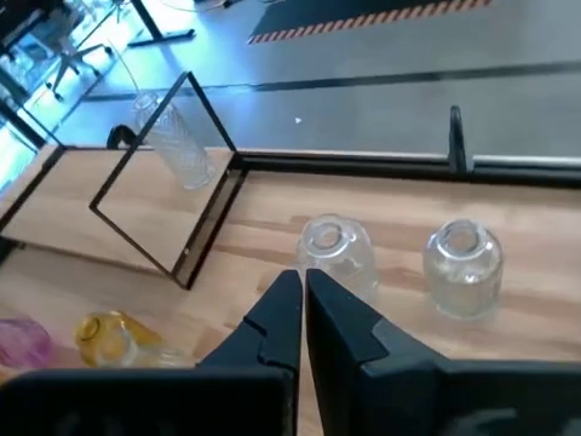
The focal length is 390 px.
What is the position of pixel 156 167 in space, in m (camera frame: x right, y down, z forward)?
(-0.208, -0.078, 0.594)

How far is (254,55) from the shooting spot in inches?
100.31

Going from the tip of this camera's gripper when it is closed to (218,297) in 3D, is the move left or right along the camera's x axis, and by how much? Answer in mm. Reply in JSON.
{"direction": "left", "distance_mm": 92}

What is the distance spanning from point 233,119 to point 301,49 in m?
0.638

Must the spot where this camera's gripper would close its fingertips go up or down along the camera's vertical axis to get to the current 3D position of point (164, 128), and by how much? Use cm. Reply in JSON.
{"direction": "up", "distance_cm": 12.5}

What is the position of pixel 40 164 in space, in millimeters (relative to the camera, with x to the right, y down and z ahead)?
(-538, -116, 803)

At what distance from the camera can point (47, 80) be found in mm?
3175

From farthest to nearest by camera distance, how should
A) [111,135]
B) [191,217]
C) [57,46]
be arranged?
[57,46], [111,135], [191,217]

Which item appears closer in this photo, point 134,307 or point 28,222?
point 134,307

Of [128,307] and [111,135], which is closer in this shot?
[128,307]

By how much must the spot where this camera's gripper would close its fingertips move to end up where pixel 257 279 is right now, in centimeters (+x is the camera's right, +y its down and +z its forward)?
(-4.4, 5.5, 36.1)

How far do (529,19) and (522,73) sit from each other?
38.5 cm

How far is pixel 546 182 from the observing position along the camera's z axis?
41.8 centimetres

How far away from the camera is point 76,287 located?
0.563 meters

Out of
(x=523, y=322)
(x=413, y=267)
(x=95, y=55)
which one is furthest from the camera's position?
(x=95, y=55)

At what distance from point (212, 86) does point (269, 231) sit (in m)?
2.239

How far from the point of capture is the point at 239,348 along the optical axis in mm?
62

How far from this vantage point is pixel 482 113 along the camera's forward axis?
64.26 inches

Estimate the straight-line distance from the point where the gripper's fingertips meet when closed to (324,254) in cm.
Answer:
23.7

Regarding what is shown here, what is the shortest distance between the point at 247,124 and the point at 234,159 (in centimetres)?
166.3

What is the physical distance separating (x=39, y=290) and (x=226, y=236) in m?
0.327

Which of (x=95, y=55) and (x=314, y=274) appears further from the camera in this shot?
(x=95, y=55)

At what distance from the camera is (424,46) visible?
201.1cm

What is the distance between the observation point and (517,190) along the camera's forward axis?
0.428 metres

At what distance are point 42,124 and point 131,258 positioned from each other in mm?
3201

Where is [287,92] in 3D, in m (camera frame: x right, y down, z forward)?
(-0.021, -0.698, 2.186)

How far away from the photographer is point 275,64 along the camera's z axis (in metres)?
2.393
